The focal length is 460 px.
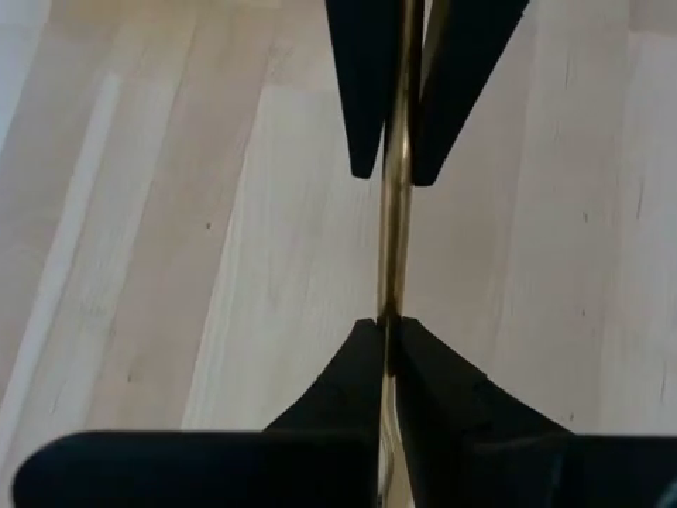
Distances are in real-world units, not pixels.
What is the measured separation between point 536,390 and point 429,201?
102mm

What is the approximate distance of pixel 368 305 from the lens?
222 mm

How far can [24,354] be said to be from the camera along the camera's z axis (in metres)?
0.234

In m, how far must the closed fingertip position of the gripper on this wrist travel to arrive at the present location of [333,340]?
0.113

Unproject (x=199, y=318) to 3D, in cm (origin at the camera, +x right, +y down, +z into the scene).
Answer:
(-7.0, 3.2, 22.9)

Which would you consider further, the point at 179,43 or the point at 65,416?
the point at 179,43

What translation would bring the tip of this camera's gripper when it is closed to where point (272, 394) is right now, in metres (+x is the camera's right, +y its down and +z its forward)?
(-0.042, 0.047, 0.108)

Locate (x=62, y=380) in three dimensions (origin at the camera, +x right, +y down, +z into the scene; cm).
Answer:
(-13.9, 6.4, 22.9)

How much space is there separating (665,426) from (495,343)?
3.15 inches

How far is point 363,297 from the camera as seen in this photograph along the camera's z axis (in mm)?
223

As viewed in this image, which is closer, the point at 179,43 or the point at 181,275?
the point at 181,275

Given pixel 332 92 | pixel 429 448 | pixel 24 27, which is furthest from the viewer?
pixel 24 27

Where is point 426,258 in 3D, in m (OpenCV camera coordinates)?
(0.043, 0.002, 0.223)

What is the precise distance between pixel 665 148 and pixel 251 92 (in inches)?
8.41

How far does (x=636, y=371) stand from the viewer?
20.3cm

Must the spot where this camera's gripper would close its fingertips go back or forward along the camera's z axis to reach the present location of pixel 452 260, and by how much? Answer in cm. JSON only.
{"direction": "forward", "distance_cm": 11.3}

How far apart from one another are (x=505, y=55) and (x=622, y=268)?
0.406 feet

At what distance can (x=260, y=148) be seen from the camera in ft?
0.801

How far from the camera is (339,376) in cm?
7.4

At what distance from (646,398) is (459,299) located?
0.303ft

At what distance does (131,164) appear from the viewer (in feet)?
0.819

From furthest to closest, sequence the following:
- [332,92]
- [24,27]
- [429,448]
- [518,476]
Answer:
1. [24,27]
2. [332,92]
3. [429,448]
4. [518,476]

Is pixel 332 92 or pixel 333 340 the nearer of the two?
pixel 333 340

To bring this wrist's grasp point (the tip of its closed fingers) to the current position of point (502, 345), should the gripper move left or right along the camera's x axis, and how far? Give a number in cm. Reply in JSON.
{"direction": "right", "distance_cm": 6.6}

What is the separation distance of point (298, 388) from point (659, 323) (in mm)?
170

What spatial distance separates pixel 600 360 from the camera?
8.11 inches

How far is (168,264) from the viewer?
23.6 centimetres
